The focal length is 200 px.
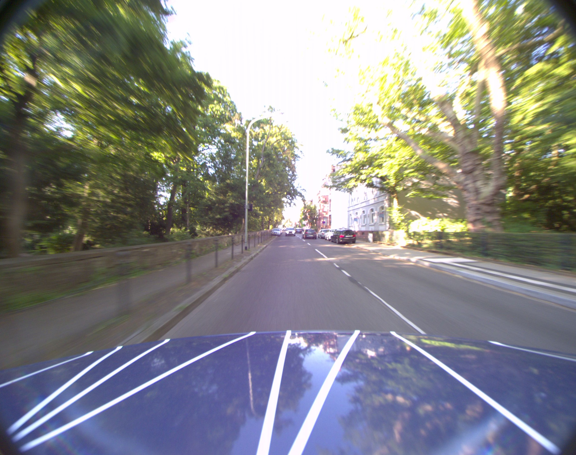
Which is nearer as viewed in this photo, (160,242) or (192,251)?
(192,251)

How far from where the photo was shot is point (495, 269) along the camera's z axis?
23.8 ft

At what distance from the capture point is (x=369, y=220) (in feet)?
84.5

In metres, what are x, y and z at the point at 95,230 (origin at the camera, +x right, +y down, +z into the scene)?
(-15.51, 0.02, 16.21)

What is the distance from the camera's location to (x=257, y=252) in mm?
13123

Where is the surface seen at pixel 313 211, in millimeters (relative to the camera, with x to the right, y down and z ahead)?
(7073, -5303, 59533)

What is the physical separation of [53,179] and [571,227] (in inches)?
1368

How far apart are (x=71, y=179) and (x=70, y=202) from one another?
1.26 m

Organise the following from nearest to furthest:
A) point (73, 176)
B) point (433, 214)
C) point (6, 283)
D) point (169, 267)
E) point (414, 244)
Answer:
1. point (6, 283)
2. point (169, 267)
3. point (73, 176)
4. point (414, 244)
5. point (433, 214)

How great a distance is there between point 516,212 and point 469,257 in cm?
785

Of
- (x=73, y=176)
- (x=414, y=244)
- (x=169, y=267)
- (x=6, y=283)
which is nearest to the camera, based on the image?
(x=6, y=283)

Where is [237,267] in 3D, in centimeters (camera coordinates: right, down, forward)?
(-208, 152, 808)

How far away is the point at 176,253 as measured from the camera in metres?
7.83

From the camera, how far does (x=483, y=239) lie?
9002 mm

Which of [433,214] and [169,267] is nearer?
[169,267]

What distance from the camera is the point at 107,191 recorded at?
53.6 ft

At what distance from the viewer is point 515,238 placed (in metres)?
7.46

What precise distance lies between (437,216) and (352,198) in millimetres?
13188

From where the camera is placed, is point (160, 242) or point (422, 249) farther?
point (160, 242)

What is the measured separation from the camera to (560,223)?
1755 centimetres

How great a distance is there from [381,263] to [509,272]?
4037mm

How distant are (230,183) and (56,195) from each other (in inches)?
387

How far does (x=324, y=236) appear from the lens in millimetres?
29285
